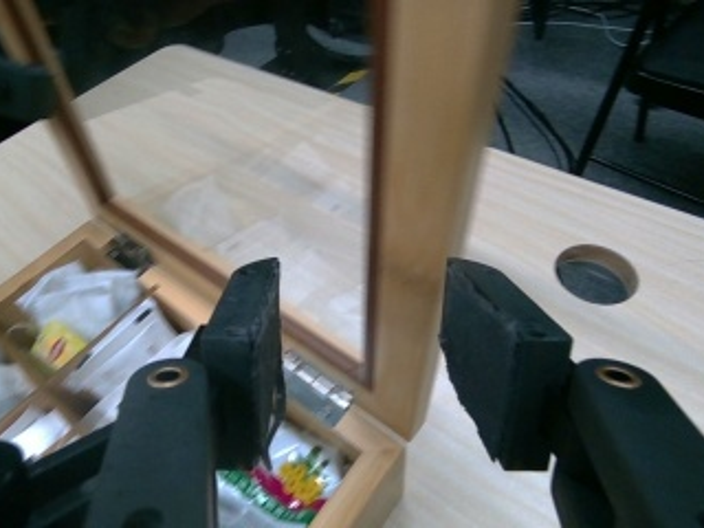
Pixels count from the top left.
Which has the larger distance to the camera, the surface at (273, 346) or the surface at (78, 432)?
the surface at (78, 432)
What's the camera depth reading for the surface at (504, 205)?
36.9 cm
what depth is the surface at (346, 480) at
18.1 cm
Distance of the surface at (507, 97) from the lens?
151.6 cm
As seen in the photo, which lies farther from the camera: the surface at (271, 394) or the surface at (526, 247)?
the surface at (526, 247)
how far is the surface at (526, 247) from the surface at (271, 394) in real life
29.7 cm
